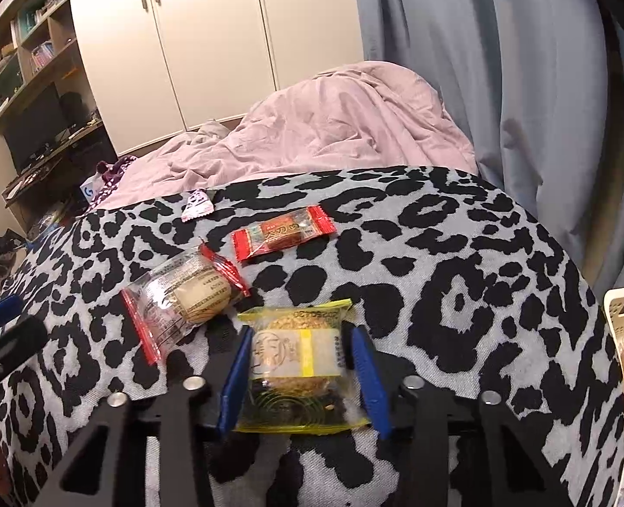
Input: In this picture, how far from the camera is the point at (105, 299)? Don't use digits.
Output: sixteen centimetres
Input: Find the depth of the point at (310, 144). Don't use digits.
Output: sixty-one centimetres
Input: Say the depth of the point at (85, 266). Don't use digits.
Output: nineteen centimetres
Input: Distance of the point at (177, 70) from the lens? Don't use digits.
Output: eighty-five centimetres
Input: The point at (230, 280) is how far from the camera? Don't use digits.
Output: fourteen centimetres
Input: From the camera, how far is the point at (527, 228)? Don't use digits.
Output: seventeen centimetres
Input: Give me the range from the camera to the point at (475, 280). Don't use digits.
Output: fourteen centimetres
